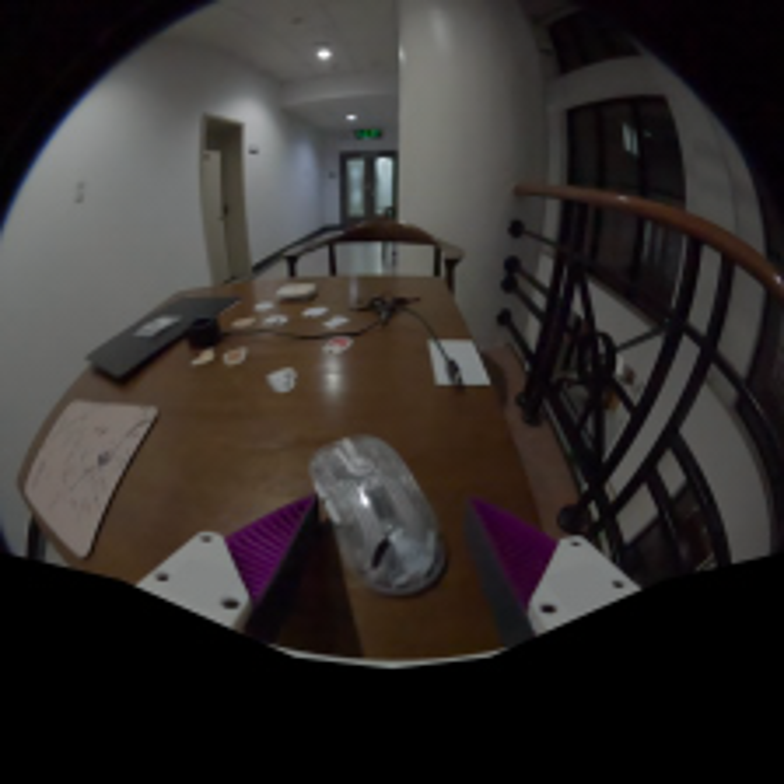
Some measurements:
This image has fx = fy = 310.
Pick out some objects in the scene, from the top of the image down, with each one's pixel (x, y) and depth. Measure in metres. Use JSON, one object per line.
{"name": "wooden chair", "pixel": [446, 257], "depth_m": 0.884}
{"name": "white paper sheet", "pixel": [460, 351], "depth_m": 0.385}
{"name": "small sticker", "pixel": [239, 355], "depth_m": 0.376}
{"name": "small sticker", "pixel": [285, 379], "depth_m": 0.329}

